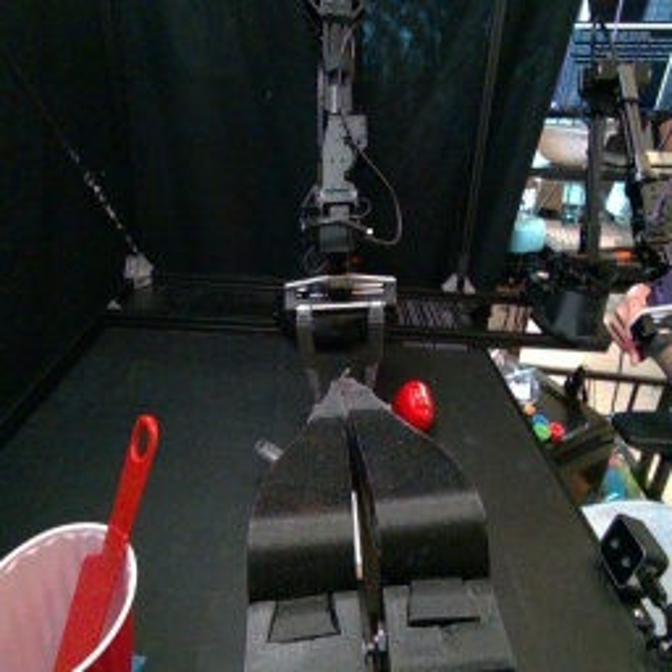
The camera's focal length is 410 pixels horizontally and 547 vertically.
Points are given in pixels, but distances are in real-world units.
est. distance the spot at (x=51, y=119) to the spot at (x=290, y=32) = 46 centimeters.
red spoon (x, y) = (x=127, y=486)
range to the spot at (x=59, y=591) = 28 centimeters.
